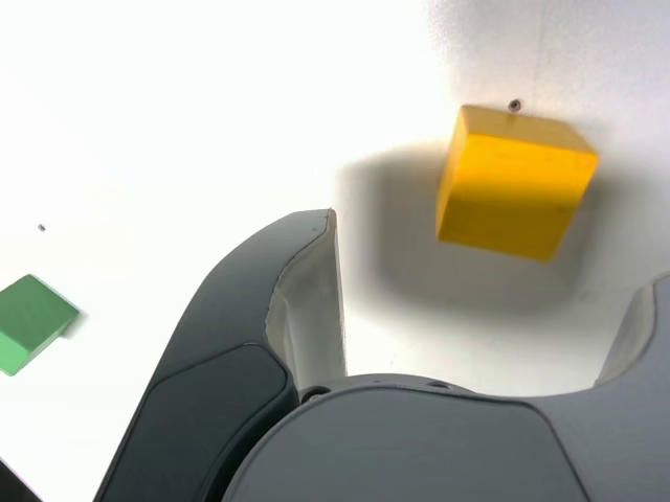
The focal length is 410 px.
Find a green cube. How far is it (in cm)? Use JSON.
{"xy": [36, 314], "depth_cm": 25.7}
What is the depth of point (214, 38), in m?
0.166
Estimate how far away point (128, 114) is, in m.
0.192
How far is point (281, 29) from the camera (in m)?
0.159
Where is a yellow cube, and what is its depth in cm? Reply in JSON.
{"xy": [517, 173], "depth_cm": 12.9}
